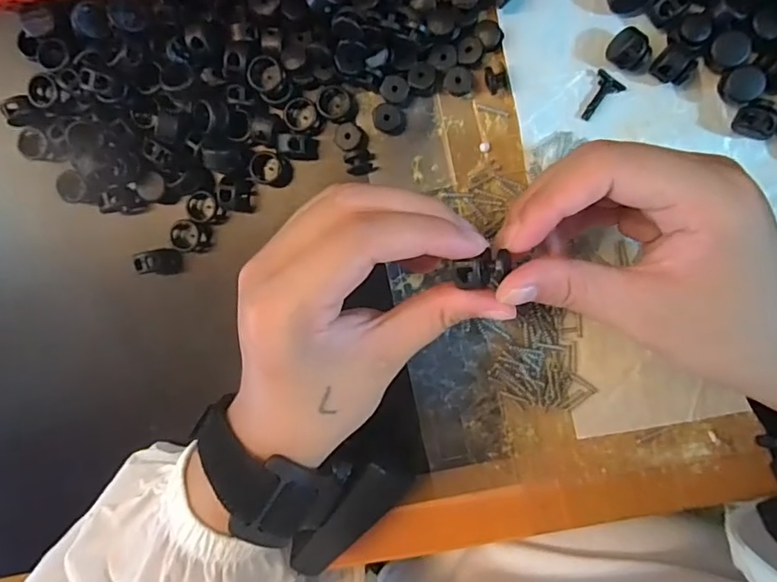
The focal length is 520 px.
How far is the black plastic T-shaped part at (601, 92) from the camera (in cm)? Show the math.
Endpoints: (580, 118), (622, 83)
True span ≈ 2.7 cm
Span in the image = √((622 - 580)² + (118 - 83)²) = 55 px
Depth = focal length · true span / span in the image = 520 · 2.7 / 55 = 25.5 cm
